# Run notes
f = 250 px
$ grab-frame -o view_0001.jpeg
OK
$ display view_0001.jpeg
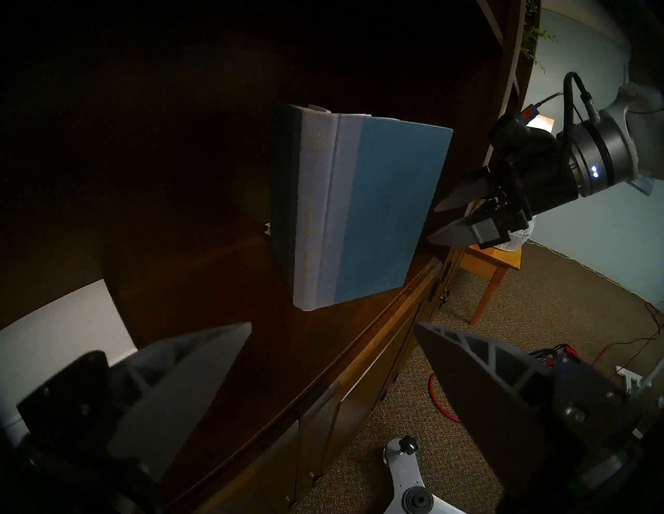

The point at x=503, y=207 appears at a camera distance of twenty-three centimetres.
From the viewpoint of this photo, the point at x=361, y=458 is eighty-one centimetres away.
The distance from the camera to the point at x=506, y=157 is twenty-four centimetres.
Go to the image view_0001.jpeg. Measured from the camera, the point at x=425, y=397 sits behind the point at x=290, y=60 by sixty-six centimetres.
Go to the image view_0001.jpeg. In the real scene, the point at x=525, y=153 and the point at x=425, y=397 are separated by one hundred nine centimetres, point to point.
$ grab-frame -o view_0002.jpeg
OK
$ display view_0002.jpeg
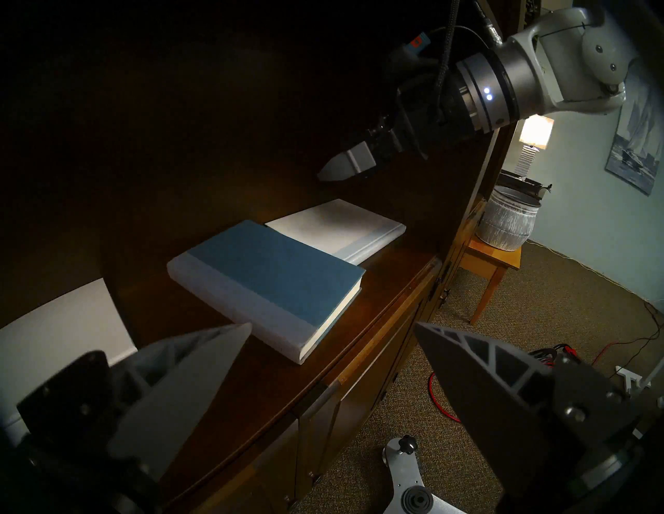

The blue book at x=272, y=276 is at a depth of thirty-four centimetres.
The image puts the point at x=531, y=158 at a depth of two hundred seven centimetres.
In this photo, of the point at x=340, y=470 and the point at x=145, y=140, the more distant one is the point at x=340, y=470.
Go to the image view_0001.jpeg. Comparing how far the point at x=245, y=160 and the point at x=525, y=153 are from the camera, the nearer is the point at x=525, y=153.
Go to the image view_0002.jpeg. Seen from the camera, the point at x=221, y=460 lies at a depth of eighteen centimetres.
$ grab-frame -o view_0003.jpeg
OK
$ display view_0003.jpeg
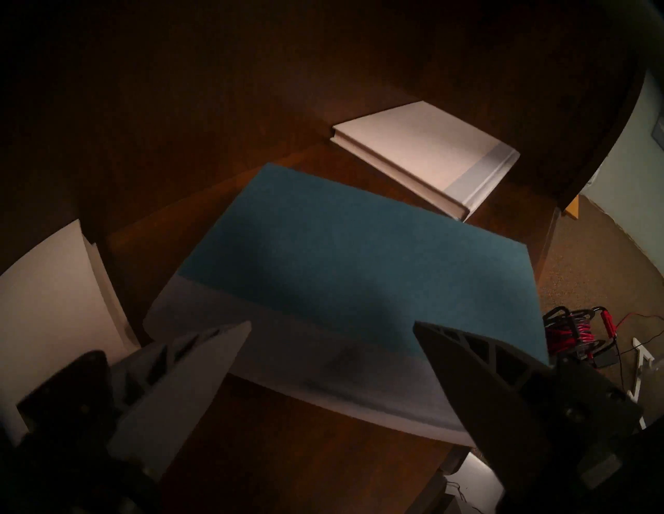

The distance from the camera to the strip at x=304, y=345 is thirteen centimetres.
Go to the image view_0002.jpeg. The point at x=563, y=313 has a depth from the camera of one hundred fifty-nine centimetres.
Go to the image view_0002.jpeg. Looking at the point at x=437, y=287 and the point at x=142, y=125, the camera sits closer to the point at x=142, y=125.
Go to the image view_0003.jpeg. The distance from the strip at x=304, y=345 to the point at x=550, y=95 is forty-five centimetres.
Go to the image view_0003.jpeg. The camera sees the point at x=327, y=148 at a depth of thirty-one centimetres.
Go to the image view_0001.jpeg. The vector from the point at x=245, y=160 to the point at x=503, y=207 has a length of thirty-seven centimetres.
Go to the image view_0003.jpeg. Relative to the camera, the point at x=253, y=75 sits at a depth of nineteen centimetres.
